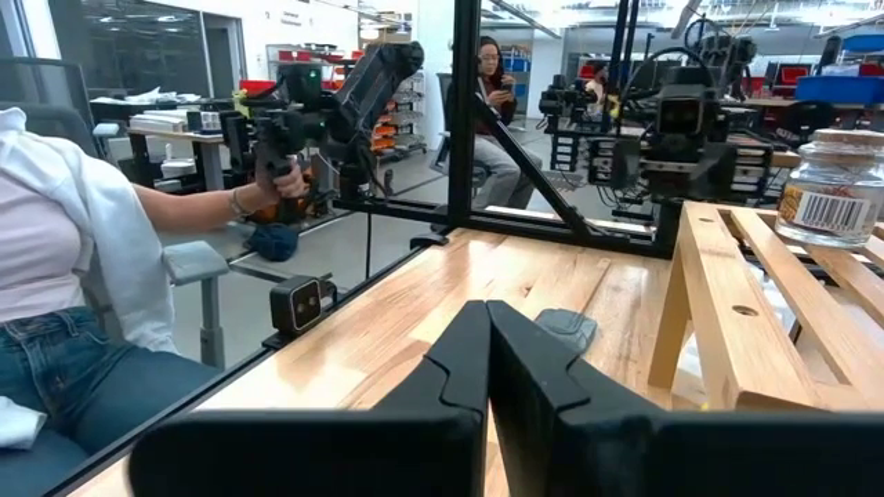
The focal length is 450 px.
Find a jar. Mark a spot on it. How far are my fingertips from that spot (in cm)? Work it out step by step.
Where the fingertips would meet: at (483, 323), depth ≈ 10.9 cm
Jar: at (833, 192), depth ≈ 23.3 cm
Forward = object depth - fingertip depth = 23.3 - 10.9 = 12.4 cm
Right of the fingertips ≈ 19.7 cm
Down from the fingertips ≈ -4.7 cm
Total distance = √(forward² + right² + down²) = √(12.4² + 19.7² + (-4.7)²) = 23.7 cm
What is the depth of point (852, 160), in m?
0.231
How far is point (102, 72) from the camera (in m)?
3.819
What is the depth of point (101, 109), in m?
3.394
